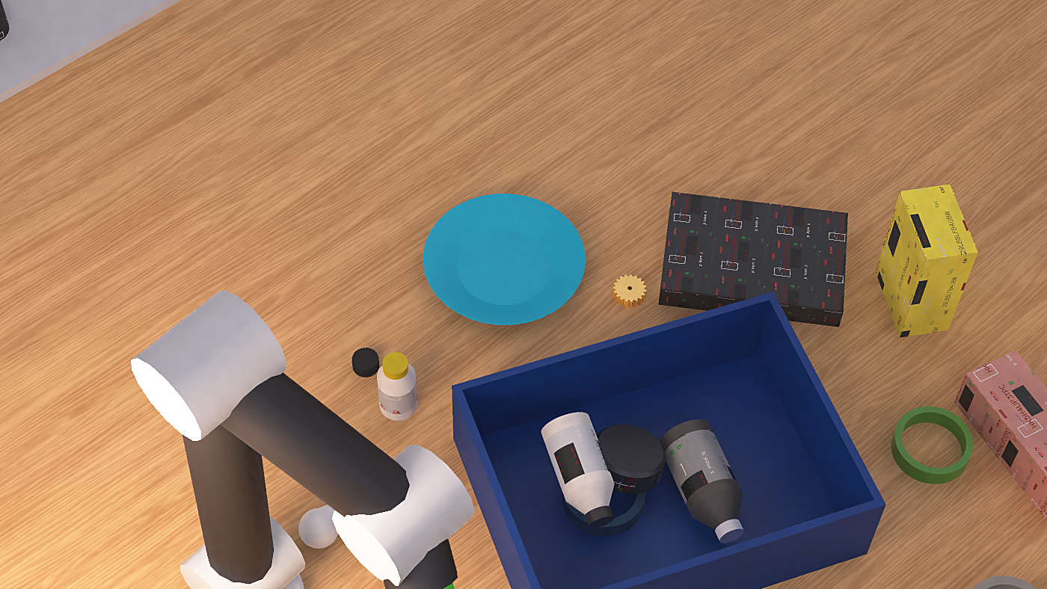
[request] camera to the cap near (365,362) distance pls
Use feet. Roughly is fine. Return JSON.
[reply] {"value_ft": 7}
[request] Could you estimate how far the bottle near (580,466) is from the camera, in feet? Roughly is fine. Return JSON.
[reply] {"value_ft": 7}
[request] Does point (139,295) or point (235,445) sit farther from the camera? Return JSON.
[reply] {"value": "point (139,295)"}
